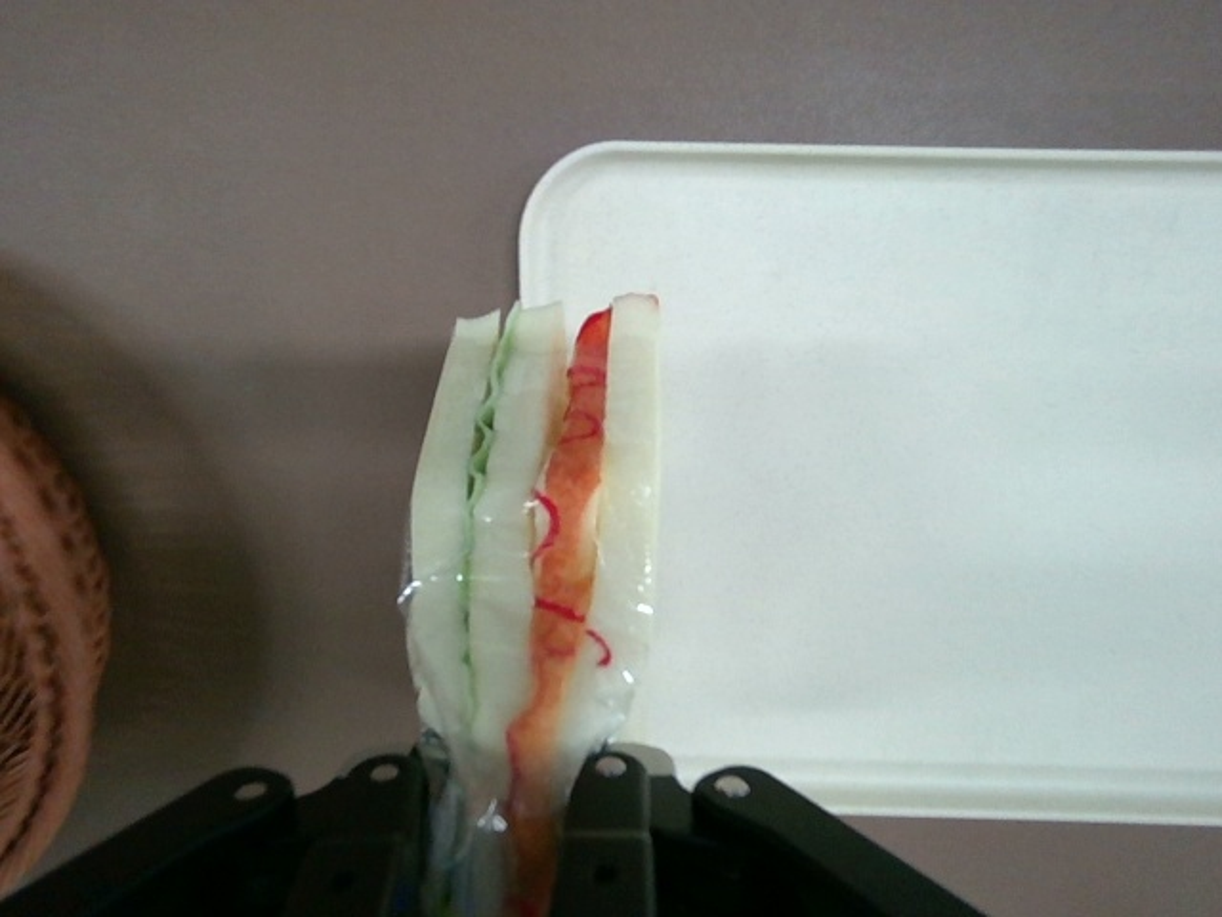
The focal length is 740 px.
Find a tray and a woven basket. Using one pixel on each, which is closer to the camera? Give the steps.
Tray: at (940, 558), depth ≈ 29.4 cm
Woven basket: at (52, 568), depth ≈ 25.2 cm
Compare the depths: 25.2 < 29.4
Closer to the camera: woven basket
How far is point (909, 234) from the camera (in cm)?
26.4
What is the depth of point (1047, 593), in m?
0.296
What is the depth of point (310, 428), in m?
0.292
